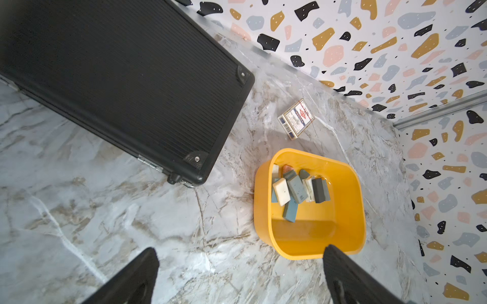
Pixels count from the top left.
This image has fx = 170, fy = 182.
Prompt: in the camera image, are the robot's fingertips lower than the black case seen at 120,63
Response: yes

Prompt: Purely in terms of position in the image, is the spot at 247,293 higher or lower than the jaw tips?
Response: lower

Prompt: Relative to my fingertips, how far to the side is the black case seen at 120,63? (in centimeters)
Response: 14 cm left

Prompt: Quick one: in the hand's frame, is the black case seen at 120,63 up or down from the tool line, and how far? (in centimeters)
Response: 9 cm up

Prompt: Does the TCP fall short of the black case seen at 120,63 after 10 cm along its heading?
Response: yes

